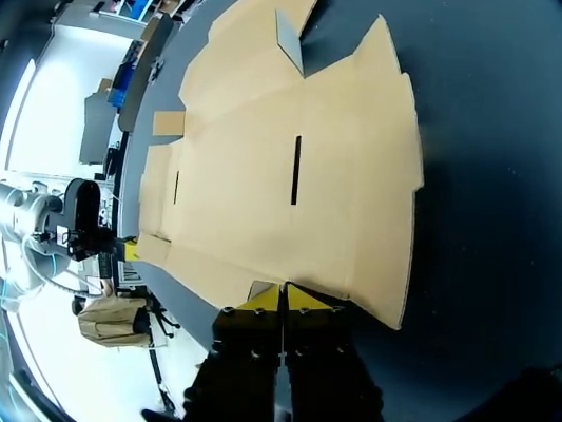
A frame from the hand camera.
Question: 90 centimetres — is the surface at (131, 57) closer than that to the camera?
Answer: No

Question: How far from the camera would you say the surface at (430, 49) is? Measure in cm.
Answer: Around 7.8 centimetres.

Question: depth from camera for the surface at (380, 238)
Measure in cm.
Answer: I'd estimate 8.7 centimetres.

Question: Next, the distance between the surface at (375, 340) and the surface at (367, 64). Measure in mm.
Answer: Roughly 150 millimetres in a straight line.

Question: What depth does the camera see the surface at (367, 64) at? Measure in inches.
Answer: Close to 3.9 inches.

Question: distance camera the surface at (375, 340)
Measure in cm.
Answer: Looks like 9.5 centimetres.

